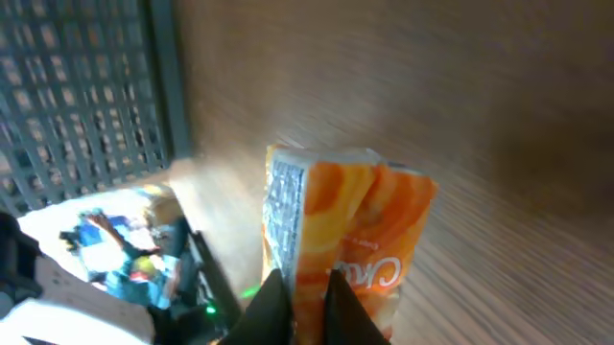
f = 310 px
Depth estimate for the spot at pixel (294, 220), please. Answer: 3.0 inches
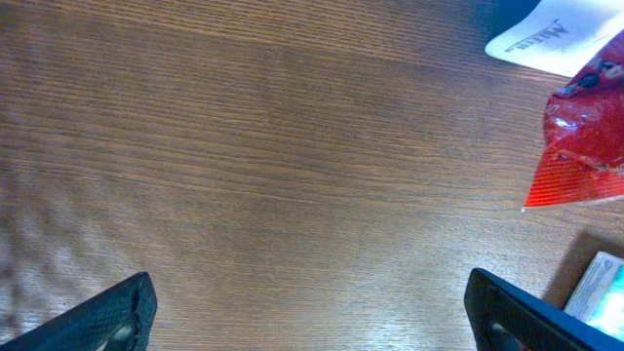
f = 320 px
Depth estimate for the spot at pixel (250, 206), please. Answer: 9.1 inches
